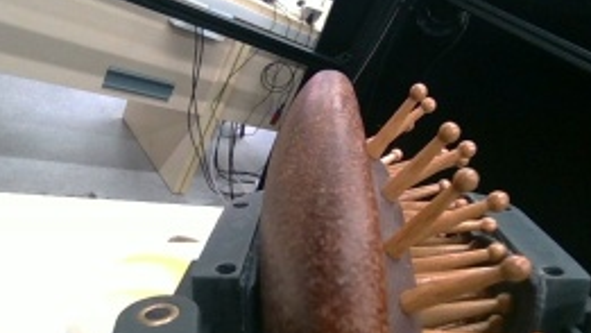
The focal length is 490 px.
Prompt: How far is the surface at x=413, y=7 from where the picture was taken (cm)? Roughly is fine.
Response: roughly 144 centimetres

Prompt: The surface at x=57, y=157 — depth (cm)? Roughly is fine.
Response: roughly 170 centimetres

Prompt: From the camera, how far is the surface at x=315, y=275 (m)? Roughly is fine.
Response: roughly 0.07 metres

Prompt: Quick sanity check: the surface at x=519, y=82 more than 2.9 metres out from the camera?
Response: no

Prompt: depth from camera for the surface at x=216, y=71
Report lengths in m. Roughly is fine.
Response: roughly 1.64 metres

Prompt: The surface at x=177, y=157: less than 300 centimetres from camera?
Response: yes

